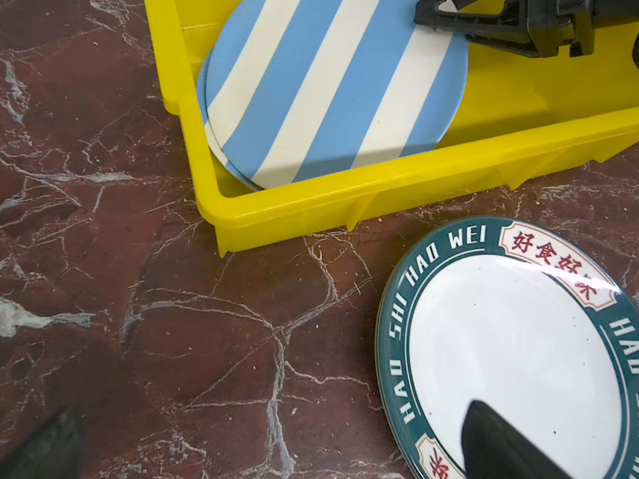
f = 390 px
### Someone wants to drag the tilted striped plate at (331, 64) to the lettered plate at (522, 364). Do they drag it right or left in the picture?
right

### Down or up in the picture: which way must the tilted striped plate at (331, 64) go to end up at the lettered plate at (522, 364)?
down

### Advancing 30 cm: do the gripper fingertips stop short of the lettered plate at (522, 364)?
no

